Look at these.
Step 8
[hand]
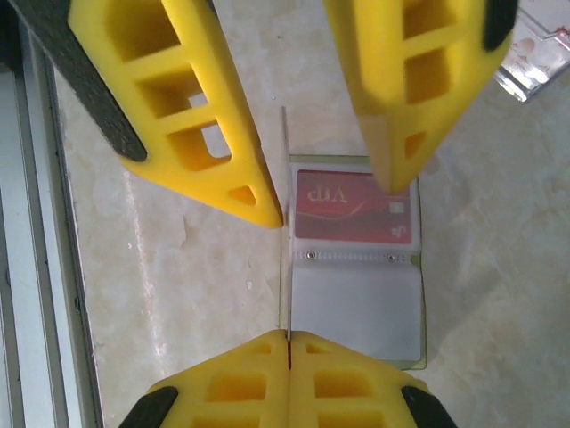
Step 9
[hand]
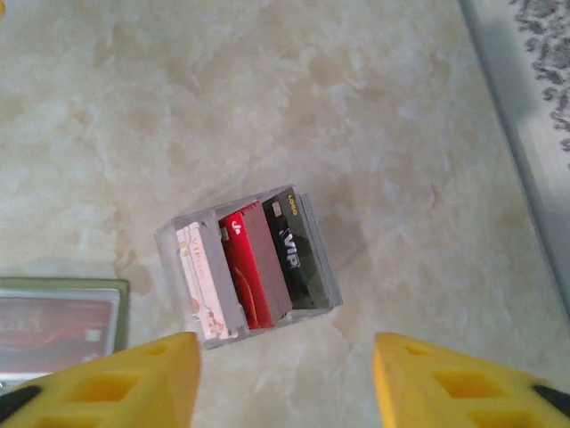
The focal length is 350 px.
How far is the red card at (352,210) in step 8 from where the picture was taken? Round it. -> Roughly 26 cm
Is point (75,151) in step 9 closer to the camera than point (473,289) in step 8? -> No
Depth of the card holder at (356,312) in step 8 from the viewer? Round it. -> Roughly 25 cm
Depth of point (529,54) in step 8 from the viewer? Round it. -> Roughly 27 cm
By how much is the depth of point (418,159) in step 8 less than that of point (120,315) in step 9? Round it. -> 20 cm
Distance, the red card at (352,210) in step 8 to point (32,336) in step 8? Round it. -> Roughly 25 cm
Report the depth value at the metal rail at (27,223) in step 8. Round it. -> Roughly 27 cm
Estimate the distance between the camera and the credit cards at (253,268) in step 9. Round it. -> Roughly 26 cm
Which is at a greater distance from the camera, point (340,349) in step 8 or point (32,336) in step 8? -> Point (32,336) in step 8
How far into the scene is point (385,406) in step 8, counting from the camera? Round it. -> Roughly 6 cm
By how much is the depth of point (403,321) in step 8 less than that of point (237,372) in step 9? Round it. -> 6 cm
